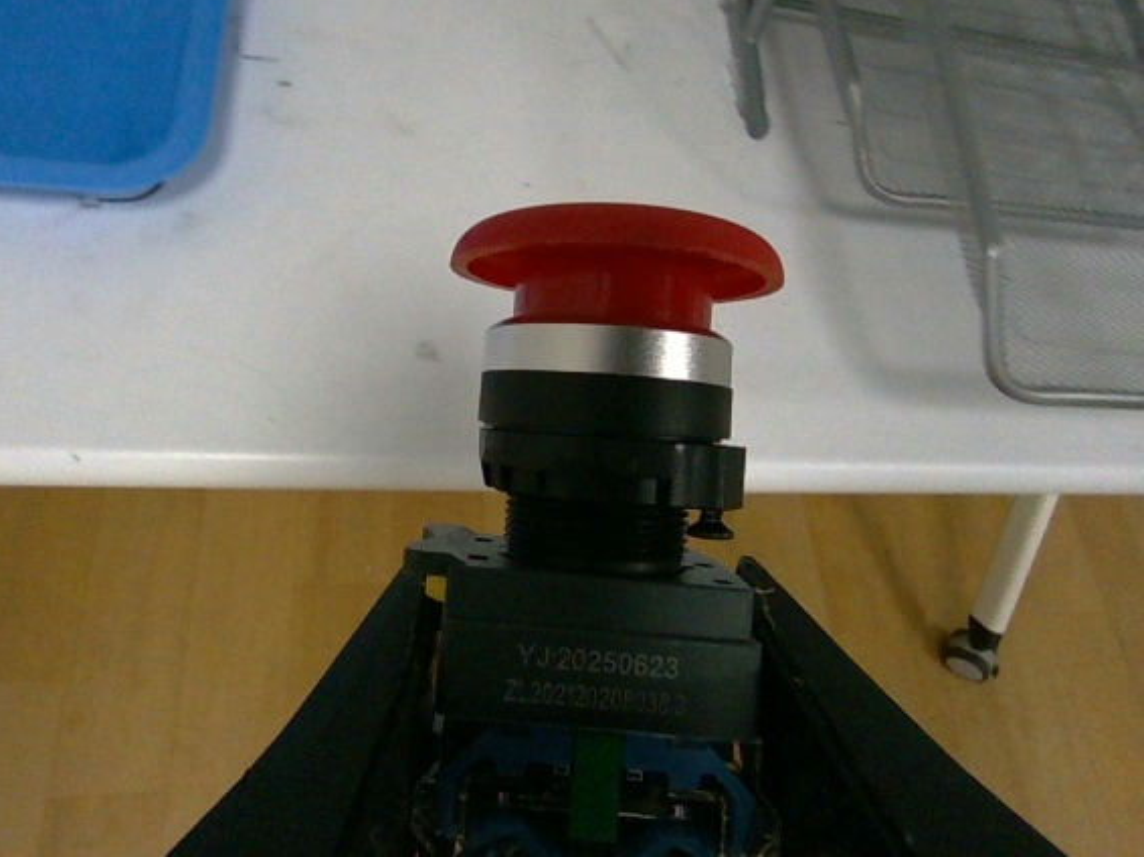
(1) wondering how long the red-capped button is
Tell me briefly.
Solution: Maybe 0.035 metres.
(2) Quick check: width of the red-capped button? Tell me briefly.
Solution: I'd put it at 0.012 metres.
